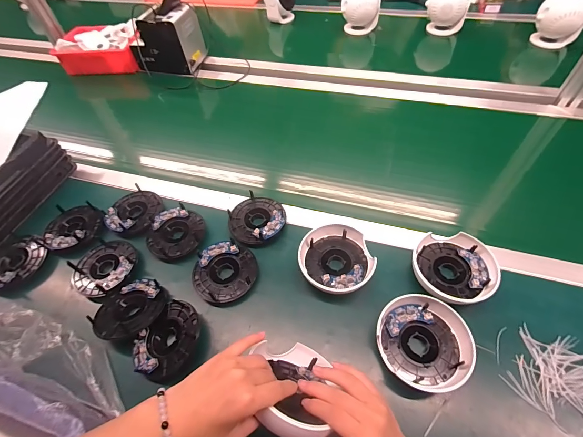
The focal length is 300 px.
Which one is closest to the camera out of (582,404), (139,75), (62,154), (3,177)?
(582,404)

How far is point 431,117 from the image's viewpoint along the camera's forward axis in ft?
3.264

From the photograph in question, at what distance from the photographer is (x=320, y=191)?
23.77 inches

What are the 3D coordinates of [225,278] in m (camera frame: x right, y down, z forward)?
(-0.106, 0.097, 0.485)

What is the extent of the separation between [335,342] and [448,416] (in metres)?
0.158

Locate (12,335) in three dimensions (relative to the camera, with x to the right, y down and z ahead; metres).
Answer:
(-0.377, 0.159, 0.409)

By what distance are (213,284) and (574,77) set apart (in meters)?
0.890

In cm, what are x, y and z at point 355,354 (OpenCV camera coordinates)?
(8.9, 18.9, 41.8)

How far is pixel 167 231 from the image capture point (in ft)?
1.782

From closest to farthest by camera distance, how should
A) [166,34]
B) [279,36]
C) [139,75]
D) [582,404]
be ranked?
[582,404], [166,34], [139,75], [279,36]

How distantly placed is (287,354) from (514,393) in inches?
11.50

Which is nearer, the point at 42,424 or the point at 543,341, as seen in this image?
the point at 42,424

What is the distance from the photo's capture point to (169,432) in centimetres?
24.7

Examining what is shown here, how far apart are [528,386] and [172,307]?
49.0 centimetres

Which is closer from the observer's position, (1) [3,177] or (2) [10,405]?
(2) [10,405]

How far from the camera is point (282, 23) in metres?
1.105

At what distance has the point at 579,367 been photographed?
38.9cm

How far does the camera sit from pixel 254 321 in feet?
1.501

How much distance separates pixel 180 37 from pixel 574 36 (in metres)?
1.101

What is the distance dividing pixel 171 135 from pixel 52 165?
47.9cm

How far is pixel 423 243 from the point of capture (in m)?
0.477

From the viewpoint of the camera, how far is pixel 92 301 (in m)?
0.485

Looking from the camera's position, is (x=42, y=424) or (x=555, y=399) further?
(x=555, y=399)
